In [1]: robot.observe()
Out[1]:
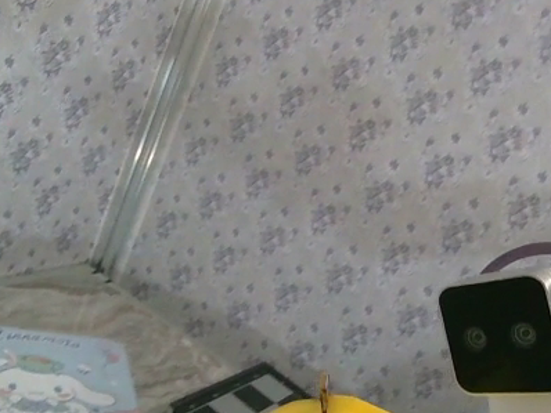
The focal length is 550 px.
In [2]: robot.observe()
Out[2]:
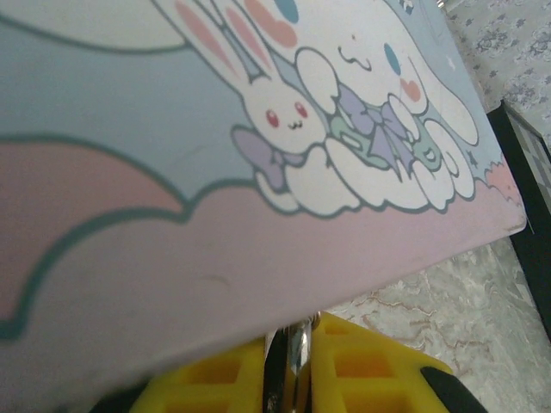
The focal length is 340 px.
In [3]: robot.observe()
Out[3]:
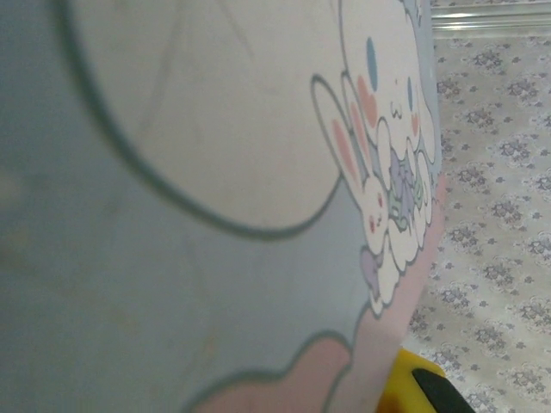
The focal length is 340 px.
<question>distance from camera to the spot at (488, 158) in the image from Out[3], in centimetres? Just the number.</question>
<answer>64</answer>
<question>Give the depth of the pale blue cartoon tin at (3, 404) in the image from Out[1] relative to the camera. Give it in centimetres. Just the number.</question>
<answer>43</answer>
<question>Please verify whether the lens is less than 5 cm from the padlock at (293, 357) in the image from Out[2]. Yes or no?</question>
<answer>No.</answer>
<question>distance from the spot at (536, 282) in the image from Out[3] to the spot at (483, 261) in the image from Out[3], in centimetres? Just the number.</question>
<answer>9</answer>
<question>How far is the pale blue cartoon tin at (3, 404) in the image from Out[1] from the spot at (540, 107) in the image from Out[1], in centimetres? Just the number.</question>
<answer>64</answer>
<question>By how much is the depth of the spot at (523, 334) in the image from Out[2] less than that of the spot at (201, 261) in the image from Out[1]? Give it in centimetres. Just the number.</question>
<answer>58</answer>
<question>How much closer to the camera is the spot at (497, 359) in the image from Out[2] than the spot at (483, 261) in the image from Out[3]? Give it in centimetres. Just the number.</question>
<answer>39</answer>
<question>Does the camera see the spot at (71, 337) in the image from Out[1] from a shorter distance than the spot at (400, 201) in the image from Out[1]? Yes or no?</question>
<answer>Yes.</answer>
